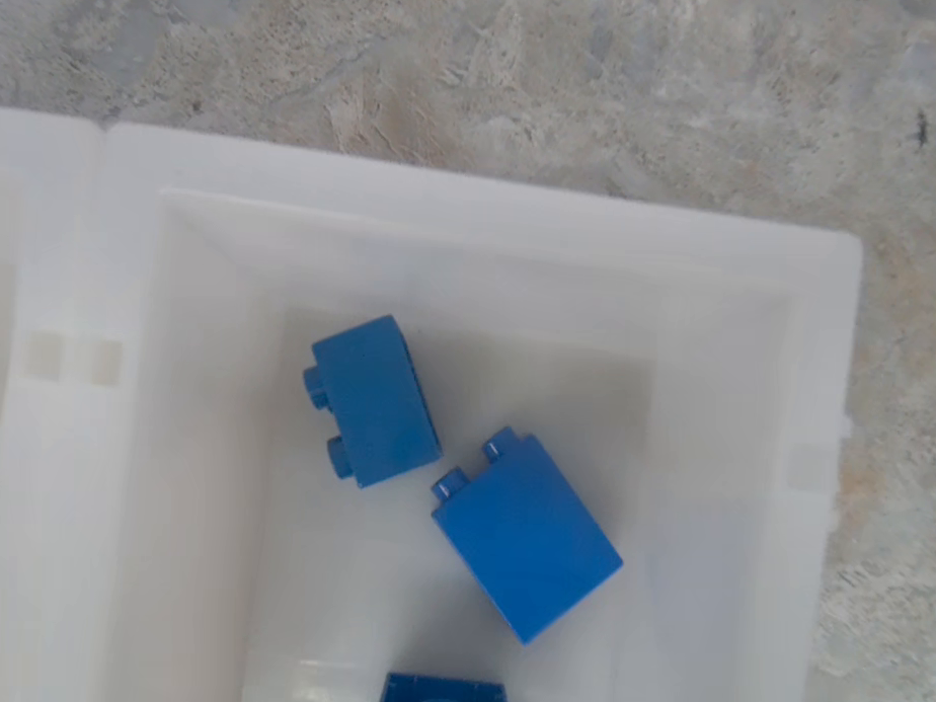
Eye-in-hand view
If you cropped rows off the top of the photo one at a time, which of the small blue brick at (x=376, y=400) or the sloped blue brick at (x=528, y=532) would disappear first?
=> the small blue brick
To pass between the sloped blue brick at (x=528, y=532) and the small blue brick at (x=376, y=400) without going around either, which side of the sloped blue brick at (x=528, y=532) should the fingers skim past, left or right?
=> left
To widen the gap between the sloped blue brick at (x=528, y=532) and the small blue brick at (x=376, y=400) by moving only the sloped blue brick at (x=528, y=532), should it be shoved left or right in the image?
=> right
